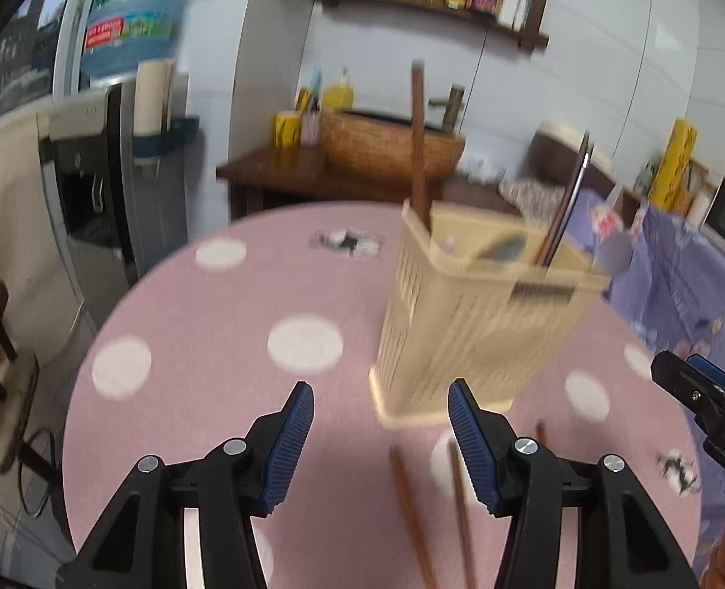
Q1. How far away does the spot at (136, 252) sit from the point where this was shot? [cm]
A1. about 65.6 cm

Q2. How far away does the spot at (333, 118) sit from the point where this was shot? [cm]
A2. about 63.2 cm

Q3. How far away does the spot at (490, 319) sit from the point where this was shot? [cm]
A3. about 16.3 cm

Q4. How far away does the spot at (280, 406) sit from the point where this was shot? [cm]
A4. about 23.1 cm

Q5. How far away does the spot at (182, 90) sit from the point where this was shot? [cm]
A5. about 59.0 cm

Q6. How far away does the spot at (400, 519) sit from the point where this was shot? [cm]
A6. about 17.1 cm

Q7. What's the distance to the spot at (315, 122) from the camera position? [cm]
A7. about 86.1 cm

